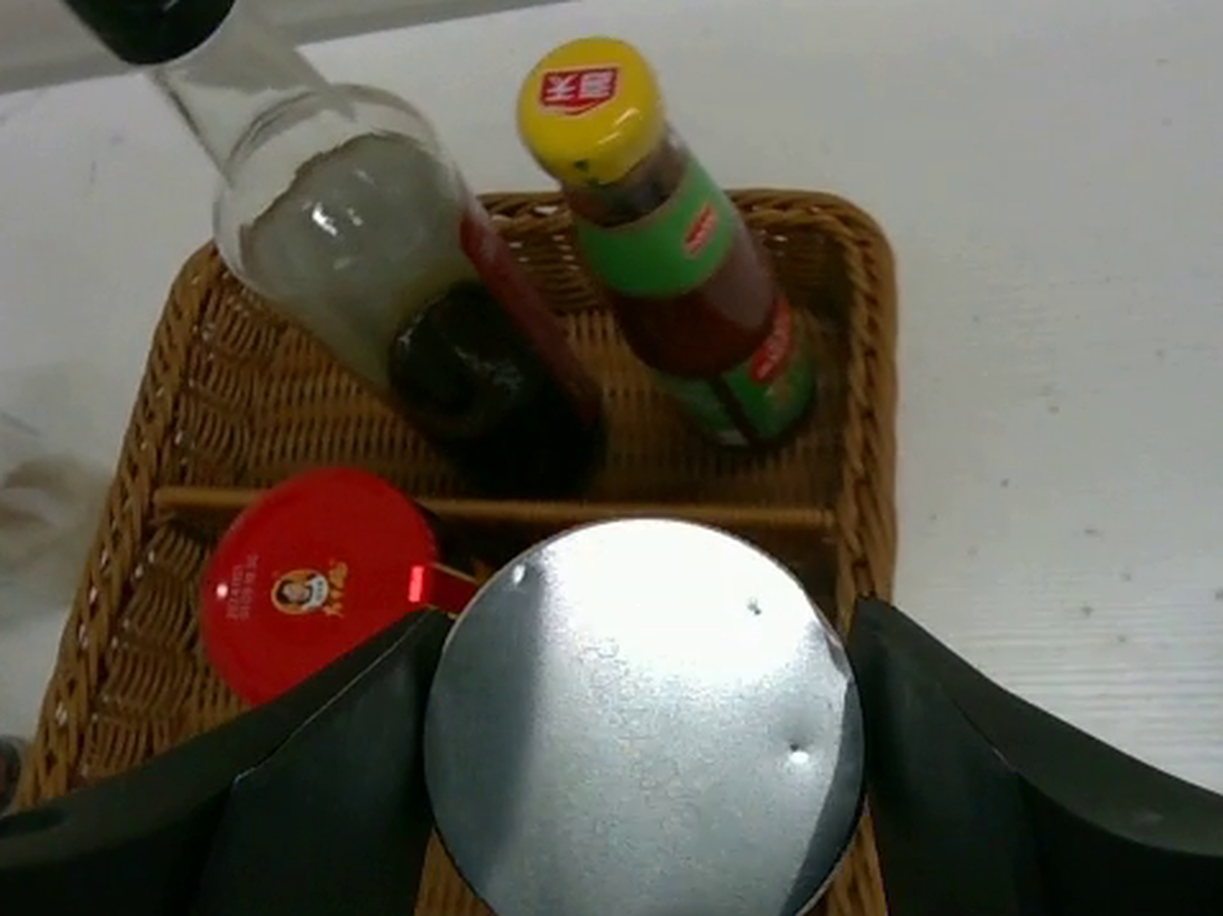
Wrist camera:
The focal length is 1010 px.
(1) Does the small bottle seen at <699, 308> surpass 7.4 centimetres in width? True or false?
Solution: False.
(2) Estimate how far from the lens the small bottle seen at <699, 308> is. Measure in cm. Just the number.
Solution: 28.4
